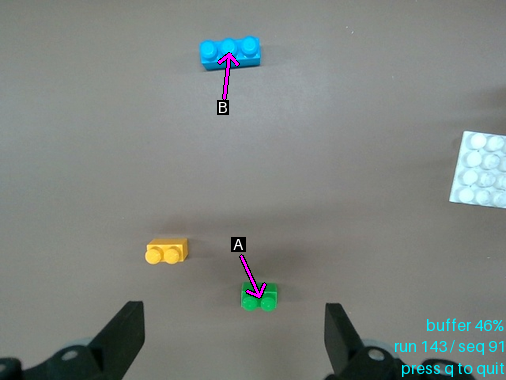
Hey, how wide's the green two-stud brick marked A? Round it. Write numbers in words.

six centimetres

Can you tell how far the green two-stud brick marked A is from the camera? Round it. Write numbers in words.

fifty-three centimetres

